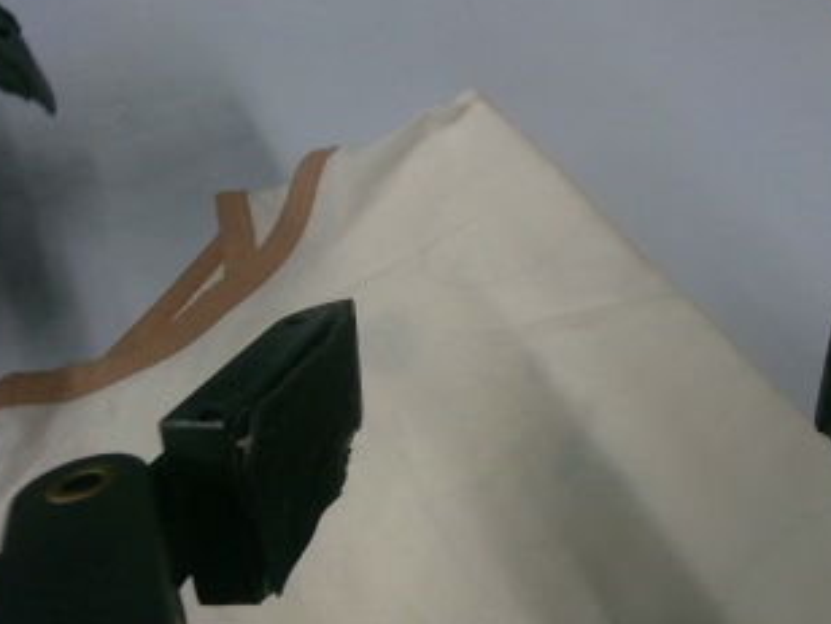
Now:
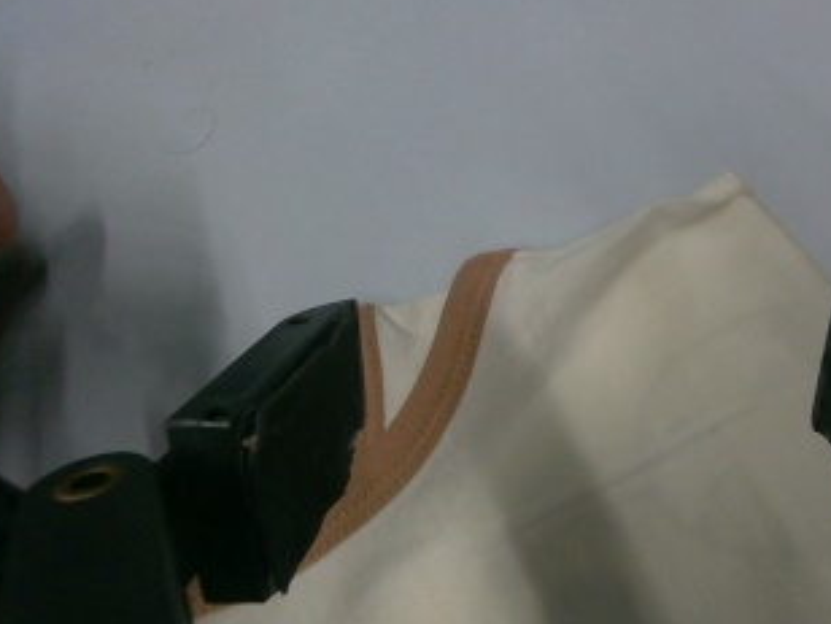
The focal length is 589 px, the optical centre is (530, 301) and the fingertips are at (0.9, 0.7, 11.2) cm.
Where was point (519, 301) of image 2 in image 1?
[337, 186]
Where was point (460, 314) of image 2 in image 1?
[301, 192]
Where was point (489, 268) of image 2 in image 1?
[319, 160]
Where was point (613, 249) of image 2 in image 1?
[399, 144]
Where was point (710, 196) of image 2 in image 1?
[459, 103]
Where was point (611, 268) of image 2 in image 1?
[397, 156]
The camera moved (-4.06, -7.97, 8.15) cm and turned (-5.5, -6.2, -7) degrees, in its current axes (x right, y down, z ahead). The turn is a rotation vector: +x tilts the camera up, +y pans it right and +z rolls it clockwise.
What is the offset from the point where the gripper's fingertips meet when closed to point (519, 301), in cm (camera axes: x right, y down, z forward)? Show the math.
Same point in image 1: (337, 186)
Lens distortion: small
Without the rotation = (337, 186) rotated by (5.5, 6.2, 7) degrees = (420, 111)
Shift in y = 111 - 301 = -190 px
Pixels from centre = 111 - 301 = -190 px
Depth = (focal length × move down - pixels from centre × move ahead) / shift = (589 × (-7.97) - (-190) × 8.15) / (-190) = (-4694.33 - (-1548.5)) / (-190) = -3145.83 / (-190) = 16.6 cm
Right of the camera = (x - centre x) × depth / focal length = (519 - 530) × 16.6 / 589 = -0.3 cm
Down from the camera = (y - centre y) × depth / focal length = (301 - 301) × 16.6 / 589 = 0.0 cm
From the fingertips = (right, down, depth) - fingertips = (-0.3, 0.0, 16.6) - (0.9, 0.7, 11.2) = (-1.2, -0.7, 5.4) cm
Would the fingertips close on that exact spot? no
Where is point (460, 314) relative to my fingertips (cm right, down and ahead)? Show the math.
Same point in image 1: (301, 192)
Lens distortion: small
Without the rotation = (301, 192) rotated by (5.5, 6.2, 7) degrees = (385, 114)
Shift in y = 114 - 314 = -200 px
Pixels from centre = 114 - 301 = -187 px
Depth = (focal length × move down - pixels from centre × move ahead) / shift = (589 × (-7.97) - (-187) × 8.15) / (-200) = (-4694.33 - (-1524.05)) / (-200) = -3170.28 / (-200) = 15.9 cm
Right of the camera = (x - centre x) × depth / focal length = (460 - 530) × 15.9 / 589 = -1.9 cm
Down from the camera = (y - centre y) × depth / focal length = (314 - 301) × 15.9 / 589 = 0.4 cm
From the fingertips = (right, down, depth) - fingertips = (-1.9, 0.4, 15.9) - (0.9, 0.7, 11.2) = (-2.8, -0.3, 4.7) cm
Would the fingertips close on that exact spot? no
